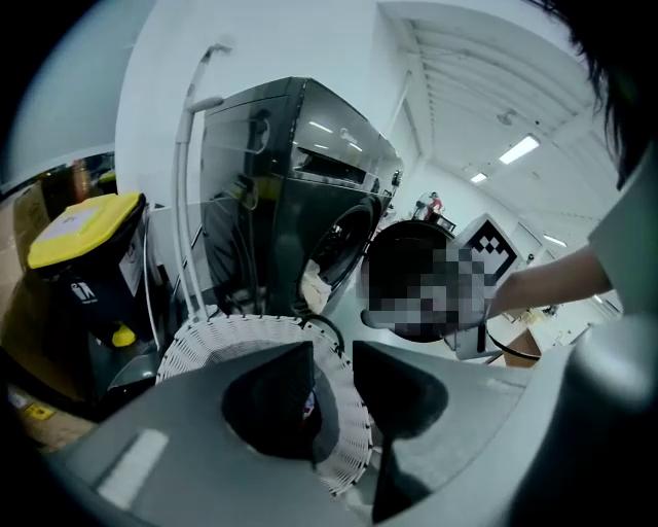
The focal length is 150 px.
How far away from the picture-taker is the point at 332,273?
2.207ft

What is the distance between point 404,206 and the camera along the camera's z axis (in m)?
4.625

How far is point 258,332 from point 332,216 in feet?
1.151

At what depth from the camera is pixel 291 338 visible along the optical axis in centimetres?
40.2

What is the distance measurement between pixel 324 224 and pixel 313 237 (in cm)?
3.5

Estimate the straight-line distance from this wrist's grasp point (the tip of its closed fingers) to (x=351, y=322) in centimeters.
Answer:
88.4

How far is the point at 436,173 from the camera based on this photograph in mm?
3938

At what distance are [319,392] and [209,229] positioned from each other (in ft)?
2.105

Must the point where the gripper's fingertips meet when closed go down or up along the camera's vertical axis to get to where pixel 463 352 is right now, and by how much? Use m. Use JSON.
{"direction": "down", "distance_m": 0.050}

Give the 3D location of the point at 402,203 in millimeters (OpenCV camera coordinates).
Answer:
(2347, -2073, 4621)

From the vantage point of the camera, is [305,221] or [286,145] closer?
[286,145]

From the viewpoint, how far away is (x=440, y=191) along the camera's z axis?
408.3 centimetres

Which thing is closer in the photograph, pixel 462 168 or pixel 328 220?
pixel 328 220

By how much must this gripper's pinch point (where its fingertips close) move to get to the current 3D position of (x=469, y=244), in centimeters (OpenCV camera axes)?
(12.9, -7.5, 1.3)

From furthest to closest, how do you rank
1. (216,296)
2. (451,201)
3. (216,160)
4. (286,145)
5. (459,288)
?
(451,201), (216,296), (216,160), (286,145), (459,288)

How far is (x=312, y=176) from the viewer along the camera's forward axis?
8.29 inches

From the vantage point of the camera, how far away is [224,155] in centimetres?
25.7

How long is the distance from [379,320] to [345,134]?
275mm

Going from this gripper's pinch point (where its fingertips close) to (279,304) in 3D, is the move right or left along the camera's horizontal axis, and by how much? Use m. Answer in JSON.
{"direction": "left", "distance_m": 0.137}

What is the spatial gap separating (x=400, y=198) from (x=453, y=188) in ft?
5.939

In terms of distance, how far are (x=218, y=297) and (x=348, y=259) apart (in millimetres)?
677

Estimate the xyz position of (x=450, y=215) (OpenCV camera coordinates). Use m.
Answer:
(3.911, -1.660, 4.197)

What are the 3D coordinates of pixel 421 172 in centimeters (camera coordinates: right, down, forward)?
(286.4, -299.4, 408.9)

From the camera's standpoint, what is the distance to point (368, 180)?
0.335 m

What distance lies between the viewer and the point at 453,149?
9.053ft

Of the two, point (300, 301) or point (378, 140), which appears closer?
point (378, 140)

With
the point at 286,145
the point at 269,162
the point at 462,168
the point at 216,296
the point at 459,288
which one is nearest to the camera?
the point at 459,288
